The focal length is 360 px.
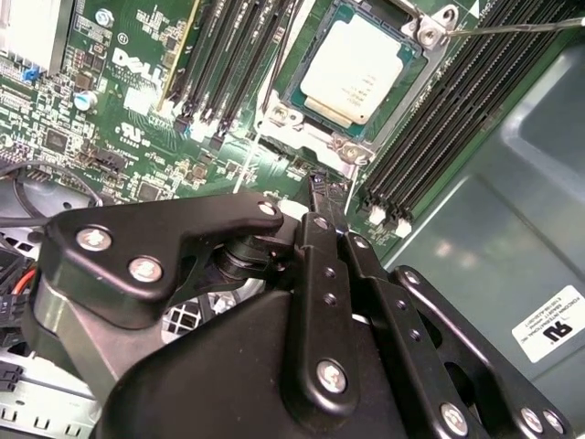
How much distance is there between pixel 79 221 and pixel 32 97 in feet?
0.570

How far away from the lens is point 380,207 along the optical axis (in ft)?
0.718

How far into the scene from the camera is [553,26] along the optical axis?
12.2 cm

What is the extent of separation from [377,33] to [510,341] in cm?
15.1

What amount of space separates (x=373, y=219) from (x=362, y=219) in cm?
2.2

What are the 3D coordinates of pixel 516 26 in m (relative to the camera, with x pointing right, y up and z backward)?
(0.085, 0.072, -0.135)

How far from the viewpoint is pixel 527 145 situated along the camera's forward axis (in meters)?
0.186

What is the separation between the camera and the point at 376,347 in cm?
8.7

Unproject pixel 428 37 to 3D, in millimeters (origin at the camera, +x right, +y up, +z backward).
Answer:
(68, 89, -177)

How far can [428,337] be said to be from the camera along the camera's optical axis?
0.088 metres

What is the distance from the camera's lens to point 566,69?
18.5 centimetres

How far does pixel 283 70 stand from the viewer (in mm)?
189

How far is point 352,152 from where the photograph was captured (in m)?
0.210

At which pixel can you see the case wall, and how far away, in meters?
(494,229), 0.182 meters

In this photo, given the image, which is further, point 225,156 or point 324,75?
point 225,156

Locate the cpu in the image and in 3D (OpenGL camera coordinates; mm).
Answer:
[357, 69], at (34, 74, -183)

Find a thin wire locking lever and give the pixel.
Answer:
[513, 27]

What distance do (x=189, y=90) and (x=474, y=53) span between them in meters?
0.149

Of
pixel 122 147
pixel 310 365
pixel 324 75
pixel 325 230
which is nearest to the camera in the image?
pixel 310 365

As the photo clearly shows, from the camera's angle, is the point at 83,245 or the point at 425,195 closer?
the point at 83,245
